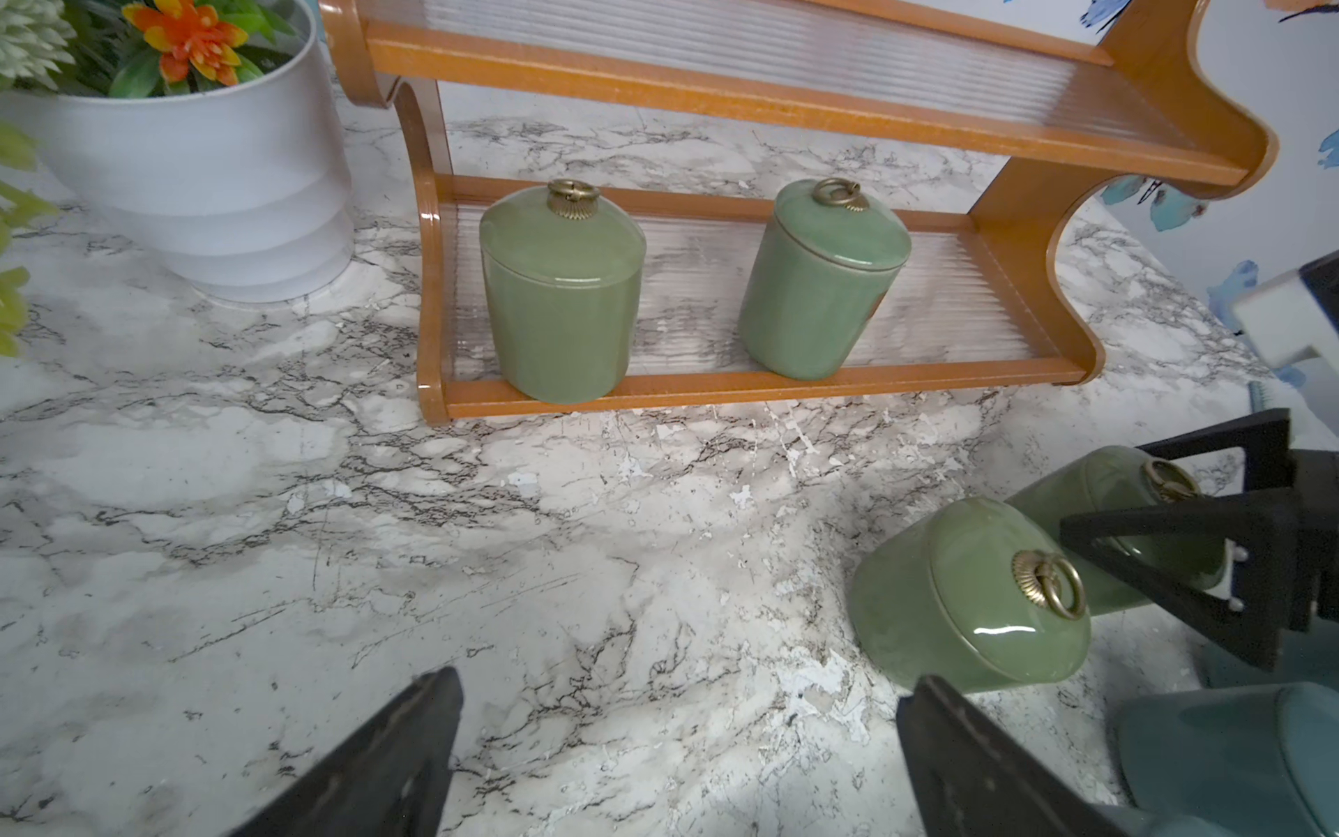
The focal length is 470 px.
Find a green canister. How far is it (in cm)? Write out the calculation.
Pixel: (565, 245)
Edge pixels: (487, 299), (640, 284)
Size in pixels = √((640 - 487)² + (299 - 284)²) = 154 px
Actual size ≈ 7.0 cm
Depth = focal length × actual size / size in pixels = 470 × 7.0 / 154 = 21.4 cm
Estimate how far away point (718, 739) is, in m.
0.22
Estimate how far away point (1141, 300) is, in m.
0.51
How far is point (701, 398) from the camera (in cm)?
28.5
